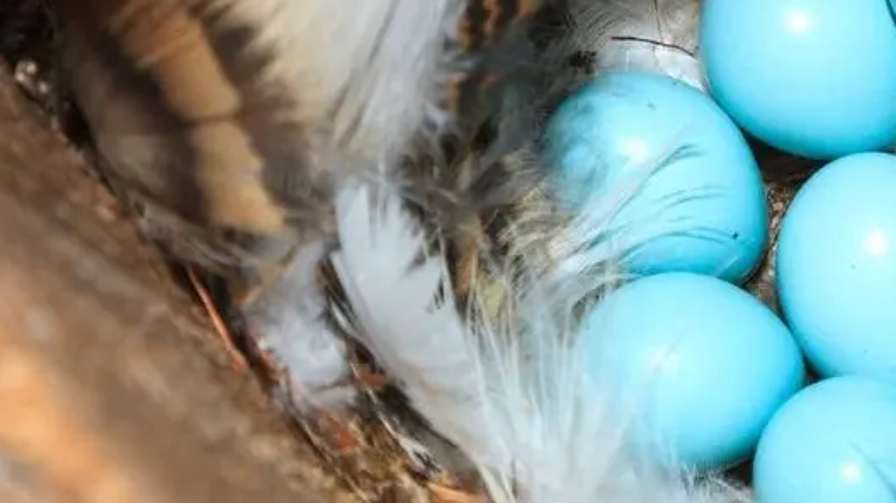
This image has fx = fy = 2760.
[request] Estimate depth: the clutch of eggs at pixel [862, 228]. Use inches.
[reply] Its depth is about 8.6 inches.
[request] How far is the blue egg at pixel [873, 269] from me, looking through this camera? Use inches.
[reply] About 8.6 inches.
